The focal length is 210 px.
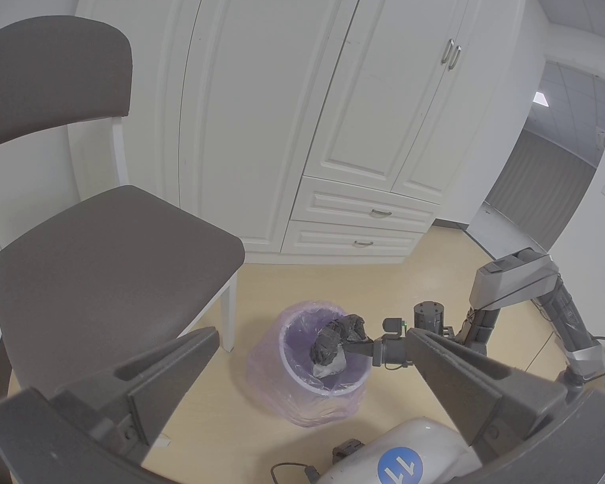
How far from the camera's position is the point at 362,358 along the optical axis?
46.7 cm

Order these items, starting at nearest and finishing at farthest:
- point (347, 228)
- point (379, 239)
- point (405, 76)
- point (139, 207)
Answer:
point (139, 207), point (405, 76), point (347, 228), point (379, 239)

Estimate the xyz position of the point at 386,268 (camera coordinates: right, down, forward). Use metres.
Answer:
(0.492, 0.160, 1.146)

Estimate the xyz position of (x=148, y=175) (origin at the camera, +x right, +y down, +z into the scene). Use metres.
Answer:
(-0.490, -0.203, 0.540)

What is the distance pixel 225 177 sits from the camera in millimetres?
615

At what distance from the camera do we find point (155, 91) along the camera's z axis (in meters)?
0.392

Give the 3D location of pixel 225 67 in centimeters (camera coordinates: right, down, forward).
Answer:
(-20.4, -44.9, 40.8)

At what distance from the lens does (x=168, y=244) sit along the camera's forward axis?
0.295 m

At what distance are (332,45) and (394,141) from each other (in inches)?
15.60

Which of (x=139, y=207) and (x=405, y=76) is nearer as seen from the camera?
(x=139, y=207)

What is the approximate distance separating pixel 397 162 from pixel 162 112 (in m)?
0.818

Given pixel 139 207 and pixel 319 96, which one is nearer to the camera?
pixel 139 207

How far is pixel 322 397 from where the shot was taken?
14.17 inches

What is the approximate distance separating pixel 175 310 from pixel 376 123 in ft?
2.414

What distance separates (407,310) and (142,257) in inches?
41.36

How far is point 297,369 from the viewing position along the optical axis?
0.394m

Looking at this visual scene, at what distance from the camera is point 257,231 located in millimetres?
790

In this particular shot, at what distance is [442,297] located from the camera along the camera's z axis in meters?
1.069

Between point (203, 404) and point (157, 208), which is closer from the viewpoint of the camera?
point (157, 208)

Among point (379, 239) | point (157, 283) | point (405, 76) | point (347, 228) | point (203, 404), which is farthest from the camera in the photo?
point (379, 239)

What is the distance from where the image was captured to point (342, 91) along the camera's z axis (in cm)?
51.5

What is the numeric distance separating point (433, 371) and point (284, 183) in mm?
675

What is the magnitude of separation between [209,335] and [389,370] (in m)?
0.800
